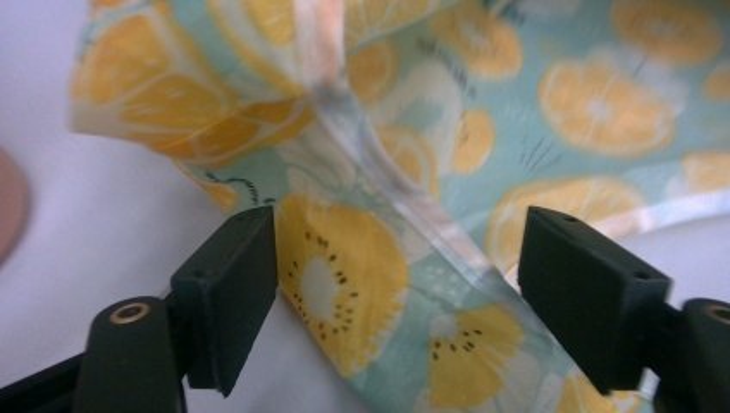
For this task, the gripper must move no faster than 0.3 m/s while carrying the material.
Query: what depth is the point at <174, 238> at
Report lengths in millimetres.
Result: 111 millimeters
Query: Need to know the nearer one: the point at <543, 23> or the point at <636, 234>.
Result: The point at <636, 234>
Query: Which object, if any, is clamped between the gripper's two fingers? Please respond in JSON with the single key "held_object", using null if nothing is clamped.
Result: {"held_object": null}
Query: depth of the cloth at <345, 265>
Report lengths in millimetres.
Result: 88 millimeters
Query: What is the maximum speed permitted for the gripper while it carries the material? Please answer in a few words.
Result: 0.3 m/s
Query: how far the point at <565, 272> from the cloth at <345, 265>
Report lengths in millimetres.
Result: 47 millimeters
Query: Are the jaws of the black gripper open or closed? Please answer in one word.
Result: Open
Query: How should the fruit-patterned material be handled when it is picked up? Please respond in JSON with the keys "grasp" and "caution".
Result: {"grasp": "pinch a raised fold of the material gently", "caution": "lift slowly to avoid pulling or snagging it"}
